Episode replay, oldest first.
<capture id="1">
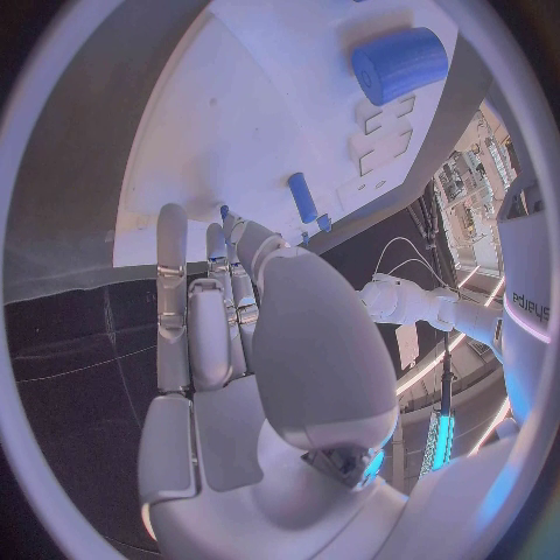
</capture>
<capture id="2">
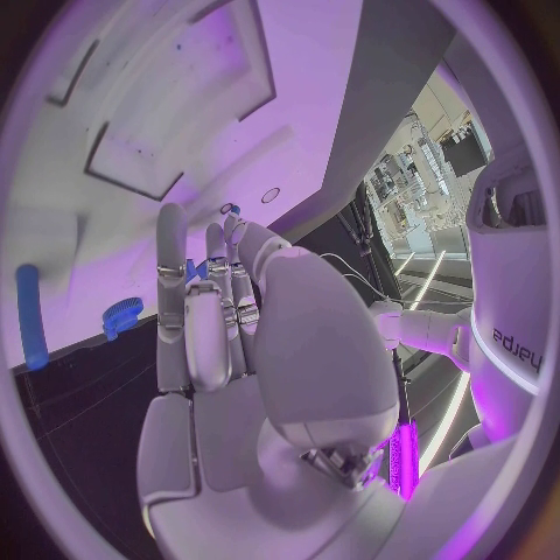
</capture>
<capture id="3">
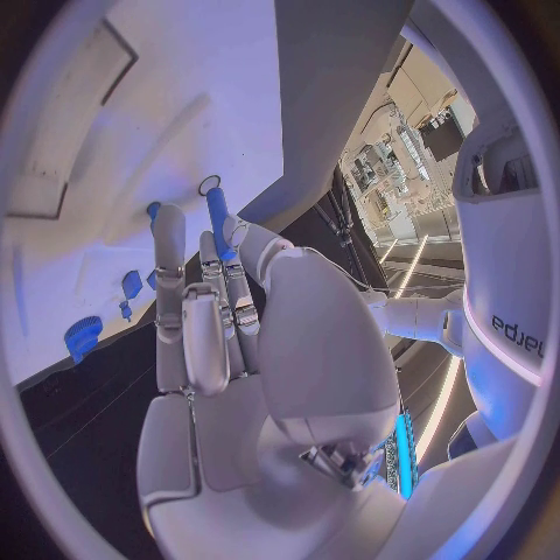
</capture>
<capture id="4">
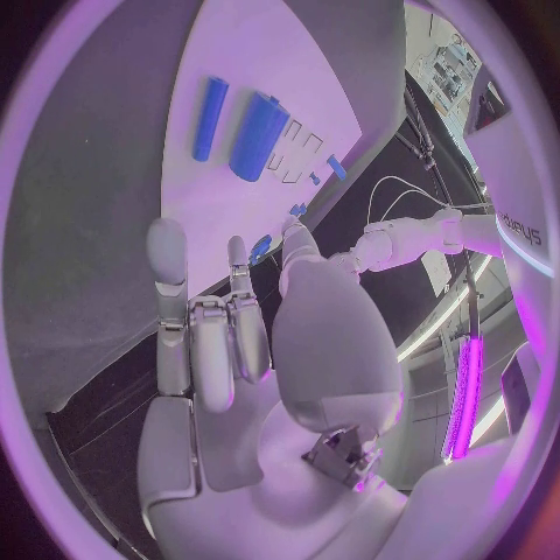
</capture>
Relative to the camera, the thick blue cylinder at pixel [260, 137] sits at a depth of 103 millimetres.
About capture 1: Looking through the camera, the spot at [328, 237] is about 514 millimetres away.
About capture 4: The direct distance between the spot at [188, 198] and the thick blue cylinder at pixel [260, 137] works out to 83 millimetres.
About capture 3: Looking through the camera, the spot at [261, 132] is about 115 millimetres away.
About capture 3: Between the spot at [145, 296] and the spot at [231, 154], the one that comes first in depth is the spot at [231, 154].
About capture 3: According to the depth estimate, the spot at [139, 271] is 137 millimetres from the camera.
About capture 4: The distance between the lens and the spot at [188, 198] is 132 millimetres.
